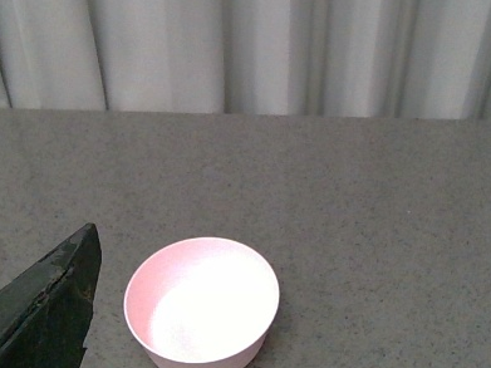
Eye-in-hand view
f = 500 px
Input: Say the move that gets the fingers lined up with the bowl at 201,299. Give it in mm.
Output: left by 56mm, then down by 287mm
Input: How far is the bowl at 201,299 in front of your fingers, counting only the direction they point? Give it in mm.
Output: 230mm
